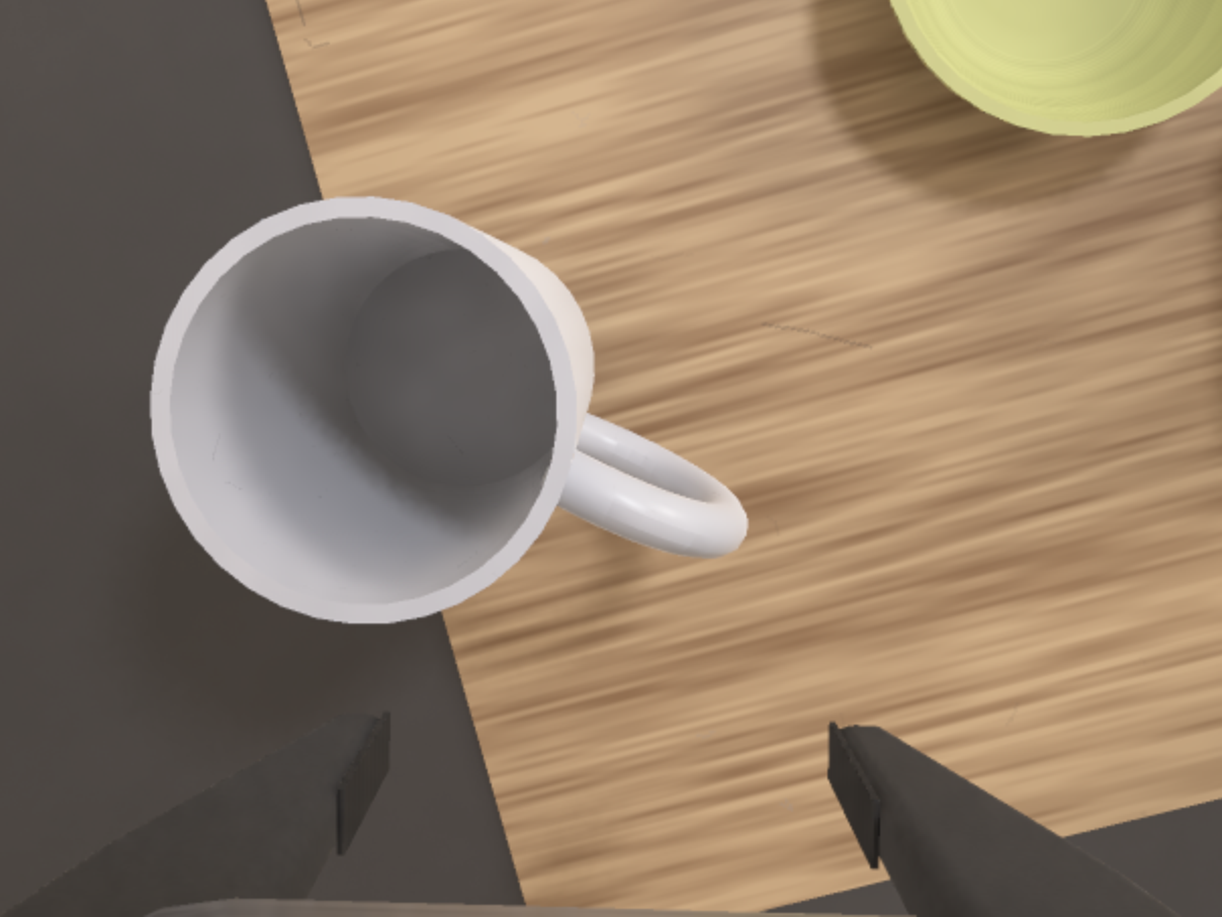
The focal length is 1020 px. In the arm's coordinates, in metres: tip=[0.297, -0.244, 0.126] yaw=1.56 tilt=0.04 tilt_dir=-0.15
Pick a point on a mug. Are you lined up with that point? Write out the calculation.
Mug: pixel (397, 415)
Where the gripper would land: (613, 562)
Error right in the image ≈ -0.053 m
Error up in the image ≈ 0.037 m
Image right, in the arm's axes = (cos(yaw), sin(yaw)) = (cos(1.56), sin(1.56)) = (0.011, 1.000)
Image up, in the arm's axes = (-sin(yaw), cos(yaw)) = (-1.000, 0.011)
Move = error right × image right + error up × image up = -0.053 × (0.011, 1.000) + 0.037 × (-1.000, 0.011) = (-0.038, -0.053) m
New position = tip + move = (0.297, -0.244) + (-0.038, -0.053) = (0.259, -0.297) m
Distance to move = √((-0.038)² + (-0.053)²) = 0.065 m
Lined up (within 0.02 m)? 0.065 ≥ 0.02, so no
